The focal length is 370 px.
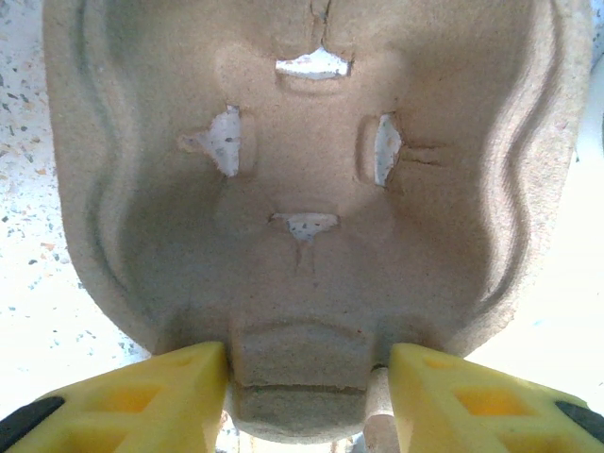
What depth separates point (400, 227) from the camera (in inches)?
4.10

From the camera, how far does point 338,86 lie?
0.108 metres

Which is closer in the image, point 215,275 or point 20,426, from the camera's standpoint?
point 20,426

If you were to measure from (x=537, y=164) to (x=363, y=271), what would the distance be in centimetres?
4.6

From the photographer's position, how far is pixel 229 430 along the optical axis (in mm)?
138

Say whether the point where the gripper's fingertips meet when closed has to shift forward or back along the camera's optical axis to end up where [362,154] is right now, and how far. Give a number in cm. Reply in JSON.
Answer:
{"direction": "forward", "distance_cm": 1.9}

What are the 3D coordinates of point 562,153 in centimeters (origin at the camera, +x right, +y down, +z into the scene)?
(5.3, -1.5, 7.4)

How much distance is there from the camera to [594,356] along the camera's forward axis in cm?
13.4

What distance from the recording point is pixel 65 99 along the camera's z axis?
0.072 meters

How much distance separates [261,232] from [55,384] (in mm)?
98

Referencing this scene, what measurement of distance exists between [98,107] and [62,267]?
0.072 meters

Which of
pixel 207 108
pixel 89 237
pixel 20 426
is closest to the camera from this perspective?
pixel 20 426

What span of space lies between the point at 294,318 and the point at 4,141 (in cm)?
10.5

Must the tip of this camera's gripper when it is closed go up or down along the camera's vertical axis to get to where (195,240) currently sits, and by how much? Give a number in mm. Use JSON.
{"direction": "up", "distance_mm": 30}

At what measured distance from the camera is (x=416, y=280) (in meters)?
0.091

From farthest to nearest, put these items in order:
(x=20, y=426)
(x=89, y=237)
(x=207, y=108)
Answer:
(x=207, y=108) → (x=89, y=237) → (x=20, y=426)

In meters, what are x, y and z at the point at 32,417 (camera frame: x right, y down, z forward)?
(-0.043, 0.031, 0.058)

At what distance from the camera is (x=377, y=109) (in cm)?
10.9

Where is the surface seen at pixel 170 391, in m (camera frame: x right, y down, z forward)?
(-0.024, 0.030, 0.066)

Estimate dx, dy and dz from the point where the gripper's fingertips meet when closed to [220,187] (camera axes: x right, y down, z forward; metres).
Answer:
(-0.026, -0.046, 0.018)

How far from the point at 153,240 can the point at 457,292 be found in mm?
73

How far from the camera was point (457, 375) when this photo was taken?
7.2cm

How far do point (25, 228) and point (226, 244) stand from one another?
0.070m

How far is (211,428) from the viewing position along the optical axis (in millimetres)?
82

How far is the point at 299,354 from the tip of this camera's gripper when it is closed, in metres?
0.014

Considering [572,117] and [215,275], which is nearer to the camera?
[572,117]

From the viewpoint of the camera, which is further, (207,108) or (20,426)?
(207,108)
